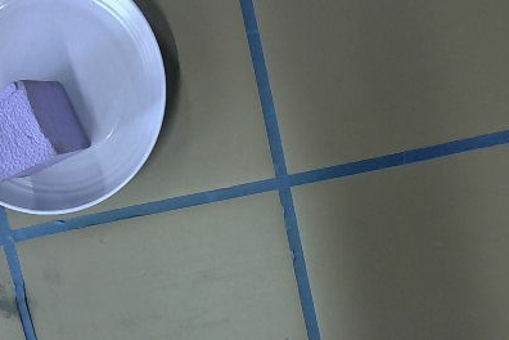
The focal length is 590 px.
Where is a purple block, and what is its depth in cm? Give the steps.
Position in the image: (25, 129)
Endpoints: (5, 88), (43, 167)
Size in the image = √((43 − 5)² + (167 − 88)²) = 88 px
Actual size ≈ 6.1 cm
Depth = focal length × actual size / size in the image = 590 × 6.1 / 88 = 40.9 cm
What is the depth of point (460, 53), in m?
0.46
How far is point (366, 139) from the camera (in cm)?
47.1
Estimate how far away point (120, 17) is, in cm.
47.0
